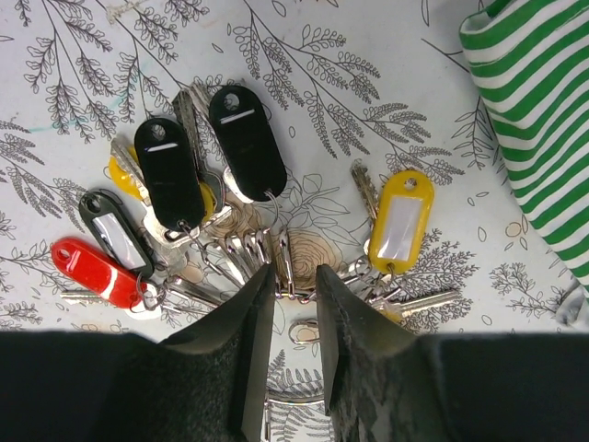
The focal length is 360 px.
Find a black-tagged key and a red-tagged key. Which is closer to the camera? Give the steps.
Black-tagged key: at (240, 124), depth ≈ 14.4 cm
Red-tagged key: at (76, 258), depth ≈ 17.4 cm
Depths: 14.4 < 17.4
Answer: black-tagged key
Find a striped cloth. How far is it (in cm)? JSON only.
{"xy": [526, 46], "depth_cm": 10.0}
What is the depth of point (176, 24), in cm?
13.3
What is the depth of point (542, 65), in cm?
10.8
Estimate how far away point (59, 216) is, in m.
0.169
